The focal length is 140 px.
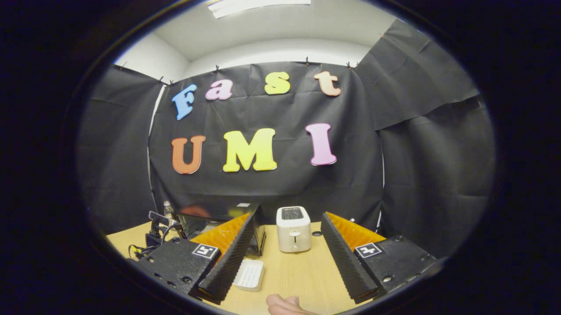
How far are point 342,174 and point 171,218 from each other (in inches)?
37.75

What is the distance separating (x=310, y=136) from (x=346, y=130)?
257 millimetres

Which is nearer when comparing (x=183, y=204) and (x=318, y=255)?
(x=318, y=255)

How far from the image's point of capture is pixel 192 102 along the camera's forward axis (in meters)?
0.866

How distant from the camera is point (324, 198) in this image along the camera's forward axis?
2.647 ft

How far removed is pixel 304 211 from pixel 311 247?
0.182 meters

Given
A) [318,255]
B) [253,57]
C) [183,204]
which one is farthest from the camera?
[253,57]

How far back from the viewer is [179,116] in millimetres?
830

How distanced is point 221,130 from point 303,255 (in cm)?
93.8

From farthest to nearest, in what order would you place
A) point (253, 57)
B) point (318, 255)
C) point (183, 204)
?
point (253, 57), point (183, 204), point (318, 255)

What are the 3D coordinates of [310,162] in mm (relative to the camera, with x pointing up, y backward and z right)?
(-9, -830, 171)

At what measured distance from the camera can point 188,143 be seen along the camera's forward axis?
2.747ft

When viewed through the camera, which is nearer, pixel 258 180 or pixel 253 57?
pixel 258 180

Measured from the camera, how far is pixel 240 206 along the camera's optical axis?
1.832ft

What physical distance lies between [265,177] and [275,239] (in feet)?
1.376

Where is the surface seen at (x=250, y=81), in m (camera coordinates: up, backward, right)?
(0.707, -0.908, -0.247)

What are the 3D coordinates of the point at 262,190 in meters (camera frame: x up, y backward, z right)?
(-0.201, -0.825, -0.118)

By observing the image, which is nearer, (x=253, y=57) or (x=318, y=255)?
(x=318, y=255)

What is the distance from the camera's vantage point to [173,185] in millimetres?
756

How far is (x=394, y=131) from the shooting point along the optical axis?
63.2 cm

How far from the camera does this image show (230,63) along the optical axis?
976mm

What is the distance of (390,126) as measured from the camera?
2.171 ft

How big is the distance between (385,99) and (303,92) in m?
0.584
